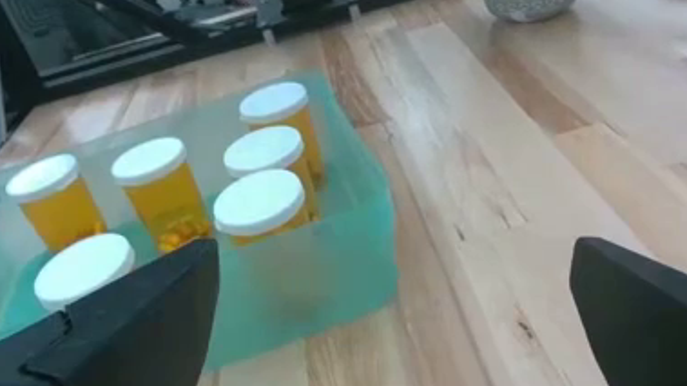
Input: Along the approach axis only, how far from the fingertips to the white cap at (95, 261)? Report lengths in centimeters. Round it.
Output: 14 centimeters.
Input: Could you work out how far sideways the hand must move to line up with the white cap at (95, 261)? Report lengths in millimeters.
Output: Left by 123 millimeters.
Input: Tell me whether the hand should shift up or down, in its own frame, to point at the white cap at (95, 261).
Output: Down.
